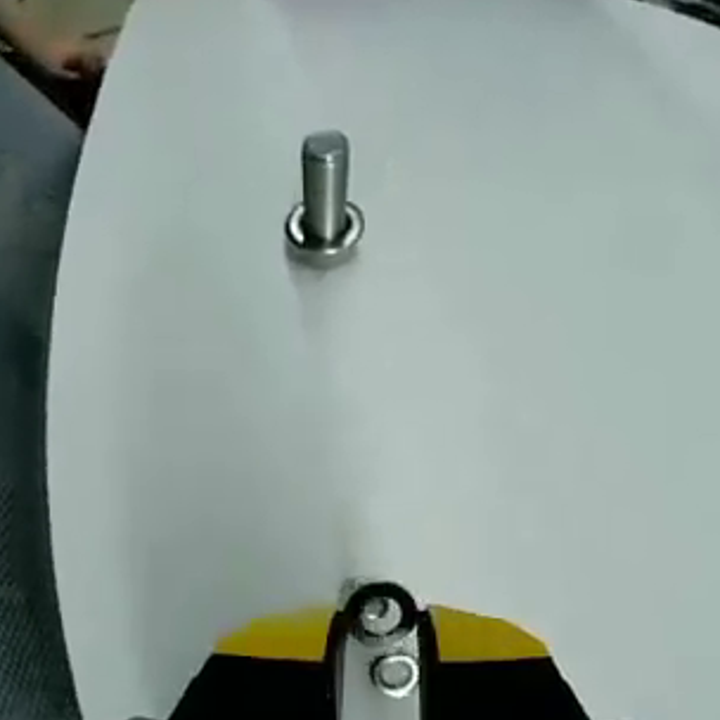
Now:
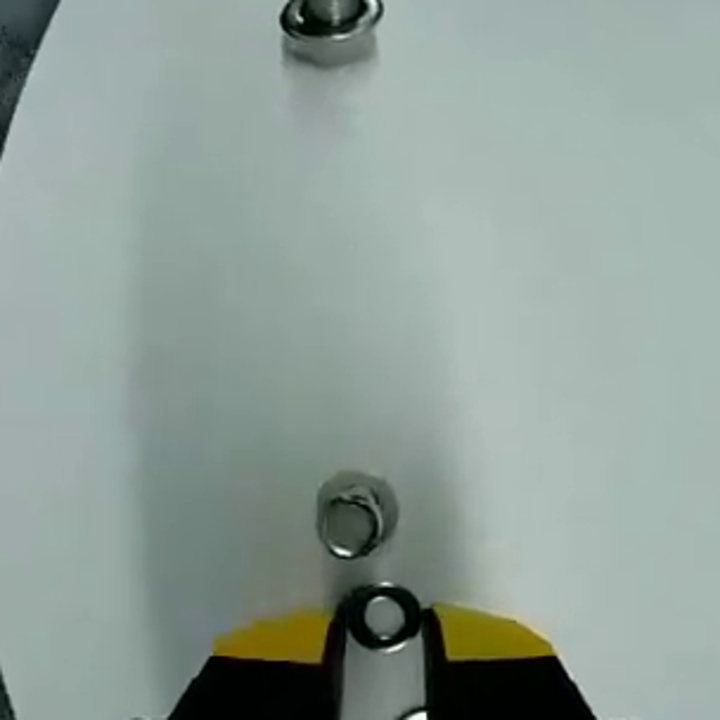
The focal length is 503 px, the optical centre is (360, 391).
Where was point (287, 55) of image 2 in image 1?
[289, 258]
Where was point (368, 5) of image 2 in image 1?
[353, 221]
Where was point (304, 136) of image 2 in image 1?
[309, 333]
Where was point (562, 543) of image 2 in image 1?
[508, 614]
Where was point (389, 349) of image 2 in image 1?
[381, 494]
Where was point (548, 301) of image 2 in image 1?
[488, 451]
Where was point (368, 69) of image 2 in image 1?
[358, 268]
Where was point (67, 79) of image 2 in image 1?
[103, 256]
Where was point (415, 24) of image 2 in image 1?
[385, 223]
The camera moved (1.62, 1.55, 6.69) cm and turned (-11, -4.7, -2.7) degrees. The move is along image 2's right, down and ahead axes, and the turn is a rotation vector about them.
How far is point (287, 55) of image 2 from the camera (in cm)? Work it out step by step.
In image 1: (289, 258)
Lens distortion: too large to triangulate
Estimated depth ≈ 16.1 cm
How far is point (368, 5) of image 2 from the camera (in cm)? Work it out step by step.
In image 1: (353, 221)
Lens distortion: too large to triangulate
Estimated depth ≈ 14.2 cm
